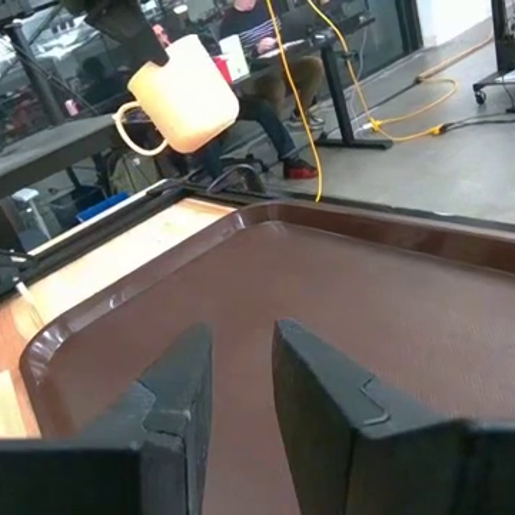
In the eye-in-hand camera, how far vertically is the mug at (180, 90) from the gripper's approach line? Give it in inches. On the wrist cam picture, the mug at (180, 90) is away from where the fingers aim, vertically, by 2.0 inches up.
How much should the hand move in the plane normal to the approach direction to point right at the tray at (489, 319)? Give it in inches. The sideways and vertical offset from the gripper's axis to the tray at (489, 319) is 7.3 inches right and 3.6 inches down.
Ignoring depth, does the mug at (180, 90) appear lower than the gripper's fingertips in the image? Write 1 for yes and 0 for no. 0.
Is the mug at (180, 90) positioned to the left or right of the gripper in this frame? Compared with the jaws, the mug at (180, 90) is off to the left.
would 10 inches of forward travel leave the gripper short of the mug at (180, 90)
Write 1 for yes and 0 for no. 1
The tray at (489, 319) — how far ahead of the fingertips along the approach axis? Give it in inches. The fingertips would draw even with the tray at (489, 319) after a forward move of 7.0 inches.
